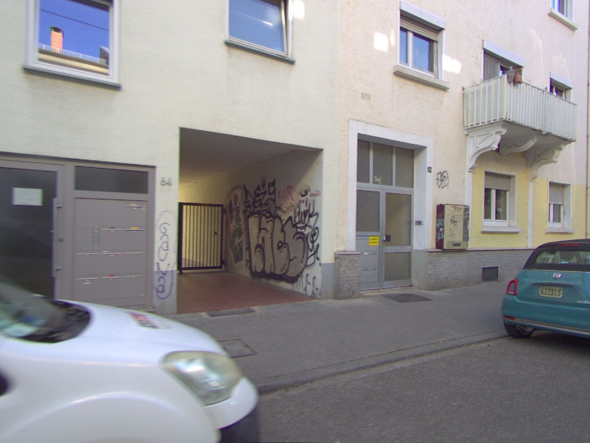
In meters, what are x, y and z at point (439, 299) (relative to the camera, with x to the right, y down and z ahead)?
(2.98, 1.53, 7.57)

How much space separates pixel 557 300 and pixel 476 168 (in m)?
5.70

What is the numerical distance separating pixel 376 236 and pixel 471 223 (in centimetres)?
324

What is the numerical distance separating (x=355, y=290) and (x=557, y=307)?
3336 mm

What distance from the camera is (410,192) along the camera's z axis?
8911 millimetres

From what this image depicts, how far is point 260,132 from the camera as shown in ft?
20.8

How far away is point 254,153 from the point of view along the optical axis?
8.51m

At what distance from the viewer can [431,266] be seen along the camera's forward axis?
8.67 meters

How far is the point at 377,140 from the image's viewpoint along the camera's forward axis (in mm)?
8306

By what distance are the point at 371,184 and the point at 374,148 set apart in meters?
2.16

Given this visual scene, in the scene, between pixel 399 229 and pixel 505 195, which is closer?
pixel 399 229

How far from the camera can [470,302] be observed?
24.9 ft

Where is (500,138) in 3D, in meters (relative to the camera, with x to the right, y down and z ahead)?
(5.71, -2.22, 10.30)

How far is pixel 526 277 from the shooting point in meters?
5.46

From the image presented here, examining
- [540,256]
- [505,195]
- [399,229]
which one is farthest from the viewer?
[505,195]

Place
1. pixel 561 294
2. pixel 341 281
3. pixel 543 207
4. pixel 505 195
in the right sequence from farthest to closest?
pixel 543 207, pixel 505 195, pixel 341 281, pixel 561 294

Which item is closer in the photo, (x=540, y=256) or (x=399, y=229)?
(x=540, y=256)

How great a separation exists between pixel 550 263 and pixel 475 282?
4.43 m

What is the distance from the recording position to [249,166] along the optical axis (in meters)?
9.74

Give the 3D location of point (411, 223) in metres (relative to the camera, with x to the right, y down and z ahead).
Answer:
(2.84, 0.06, 8.95)

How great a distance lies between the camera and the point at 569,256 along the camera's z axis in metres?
5.22

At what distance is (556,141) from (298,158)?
7887 millimetres

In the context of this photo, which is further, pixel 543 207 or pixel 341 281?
pixel 543 207
